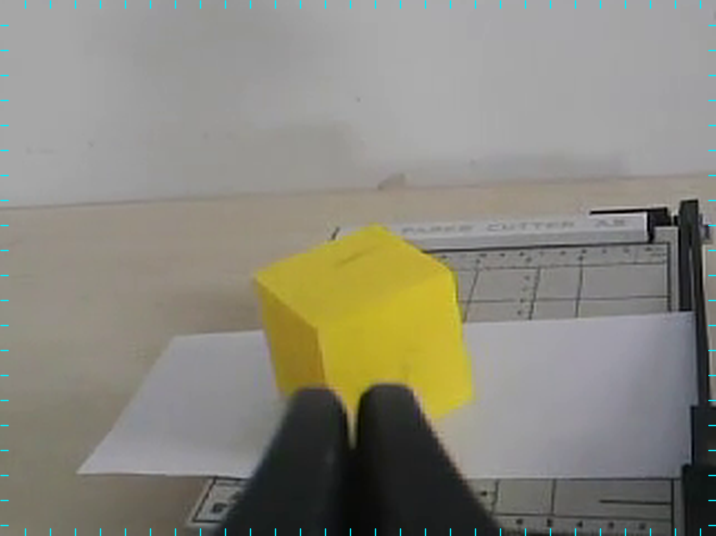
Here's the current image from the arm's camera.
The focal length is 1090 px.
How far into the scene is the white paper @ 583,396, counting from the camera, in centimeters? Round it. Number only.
45
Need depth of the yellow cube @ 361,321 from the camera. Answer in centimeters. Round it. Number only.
41
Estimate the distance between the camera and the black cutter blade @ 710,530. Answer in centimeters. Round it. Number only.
33
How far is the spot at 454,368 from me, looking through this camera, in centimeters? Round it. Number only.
44
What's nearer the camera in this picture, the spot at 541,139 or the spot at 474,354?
spot at 474,354
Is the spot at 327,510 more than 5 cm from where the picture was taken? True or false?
True.
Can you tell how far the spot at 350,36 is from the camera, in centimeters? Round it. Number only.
70
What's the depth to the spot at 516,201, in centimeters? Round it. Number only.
70
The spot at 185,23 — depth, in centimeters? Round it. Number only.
72
